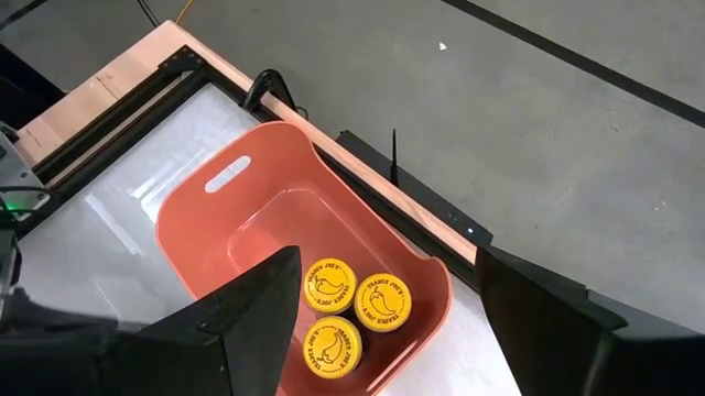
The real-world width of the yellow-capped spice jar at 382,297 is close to 52mm.
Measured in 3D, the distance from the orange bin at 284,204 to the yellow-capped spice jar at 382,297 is 211mm.
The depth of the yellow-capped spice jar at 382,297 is 328mm.
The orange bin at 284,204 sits 480mm from the camera.
